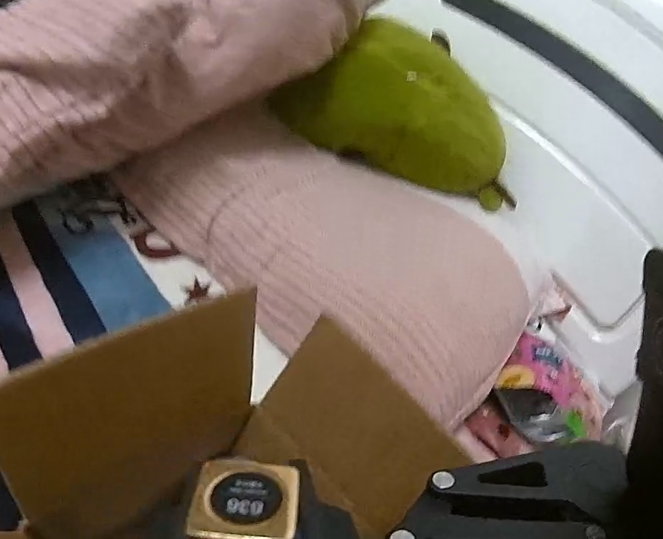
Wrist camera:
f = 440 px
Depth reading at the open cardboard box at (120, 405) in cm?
14.5 cm.
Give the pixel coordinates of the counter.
Counter not found.
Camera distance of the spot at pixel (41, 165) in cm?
33.8 cm.
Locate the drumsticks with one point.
Drumsticks not visible.
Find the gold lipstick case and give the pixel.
(247, 536)
